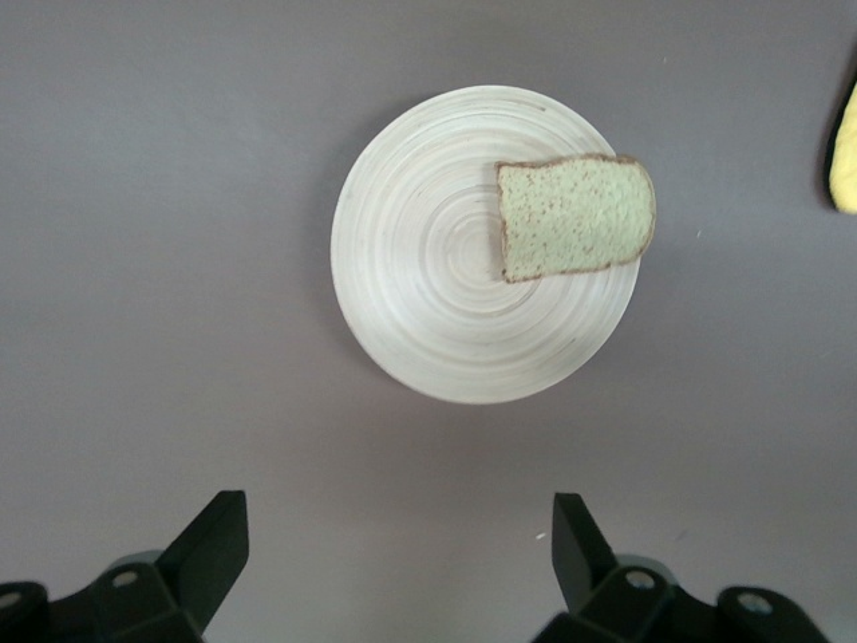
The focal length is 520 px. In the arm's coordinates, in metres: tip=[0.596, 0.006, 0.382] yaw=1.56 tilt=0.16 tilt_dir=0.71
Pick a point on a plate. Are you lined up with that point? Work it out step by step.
Plate: pixel (429, 308)
Spot straight below the gripper: (383, 316)
Gap right in the picture ~ 0.047 m
Gap up in the picture ~ 0.004 m
Picture right, in the arm's axes = (cos(yaw), sin(yaw)) = (cos(1.56), sin(1.56)) = (0.011, 1.000)
Picture up, in the arm's axes = (-sin(yaw), cos(yaw)) = (-1.000, 0.011)
Move = gap right * picture right + gap up * picture up = 0.047 * (0.011, 1.000) + 0.004 * (-1.000, 0.011) = (-0.003, 0.047) m
Target = tip + move = (0.596, 0.006) + (-0.003, 0.047) = (0.593, 0.053) m
Length of the move = sqrt((-0.003)**2 + 0.047**2) = 0.047 m
Lined up (within 0.02 m)? 0.047 >= 0.02, so no
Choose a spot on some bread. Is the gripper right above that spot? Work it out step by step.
Bread: pixel (576, 219)
Spot straight below the gripper: (383, 316)
Gap right in the picture ~ 0.186 m
Gap up in the picture ~ 0.091 m
Picture right, in the arm's axes = (cos(yaw), sin(yaw)) = (cos(1.56), sin(1.56)) = (0.011, 1.000)
Picture up, in the arm's axes = (-sin(yaw), cos(yaw)) = (-1.000, 0.011)
Move = gap right * picture right + gap up * picture up = 0.186 * (0.011, 1.000) + 0.091 * (-1.000, 0.011) = (-0.089, 0.187) m
Target = tip + move = (0.596, 0.006) + (-0.089, 0.187) = (0.507, 0.193) m
Length of the move = sqrt((-0.089)**2 + 0.187**2) = 0.207 m
Lined up (within 0.02 m)? 0.207 >= 0.02, so no
